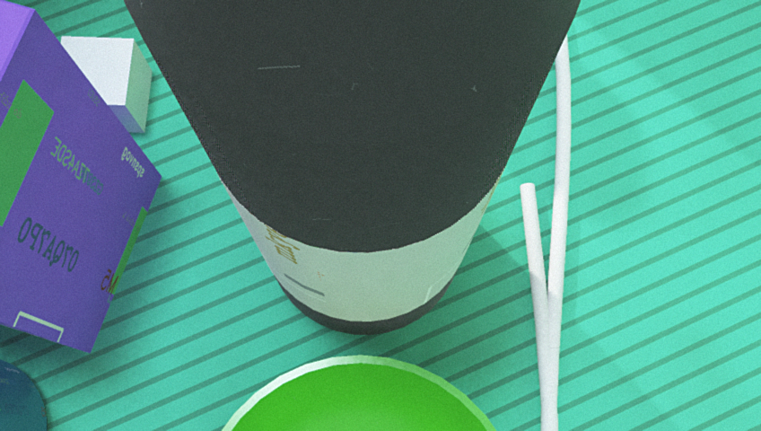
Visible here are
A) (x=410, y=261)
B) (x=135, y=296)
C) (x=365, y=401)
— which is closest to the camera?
(x=410, y=261)

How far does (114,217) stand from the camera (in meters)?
0.339

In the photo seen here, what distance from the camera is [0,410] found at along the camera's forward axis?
0.302 meters

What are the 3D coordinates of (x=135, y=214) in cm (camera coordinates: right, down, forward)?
(-10.8, -0.1, 36.1)

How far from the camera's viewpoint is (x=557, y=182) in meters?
0.375

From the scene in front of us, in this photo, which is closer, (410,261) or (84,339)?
(410,261)

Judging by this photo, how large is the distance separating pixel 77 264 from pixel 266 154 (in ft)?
0.636

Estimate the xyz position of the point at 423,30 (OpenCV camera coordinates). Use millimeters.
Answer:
(6, -28, 123)

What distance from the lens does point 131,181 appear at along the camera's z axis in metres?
0.345

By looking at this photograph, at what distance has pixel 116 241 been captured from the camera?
13.71 inches

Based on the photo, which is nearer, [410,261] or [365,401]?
[410,261]

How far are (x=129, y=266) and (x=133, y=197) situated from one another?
0.114 ft

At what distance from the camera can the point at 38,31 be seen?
24.2 centimetres

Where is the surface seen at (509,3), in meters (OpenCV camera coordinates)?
(0.020, -0.033, 0.128)

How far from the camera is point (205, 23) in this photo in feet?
0.421

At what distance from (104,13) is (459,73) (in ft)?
1.049

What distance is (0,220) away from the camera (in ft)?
0.826

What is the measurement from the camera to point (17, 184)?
25.5 centimetres

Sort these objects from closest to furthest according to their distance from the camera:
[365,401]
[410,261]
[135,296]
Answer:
[410,261]
[365,401]
[135,296]

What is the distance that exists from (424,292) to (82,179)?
0.132 metres

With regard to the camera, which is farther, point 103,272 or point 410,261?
point 103,272

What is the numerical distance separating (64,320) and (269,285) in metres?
0.088

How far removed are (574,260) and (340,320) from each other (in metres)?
0.115
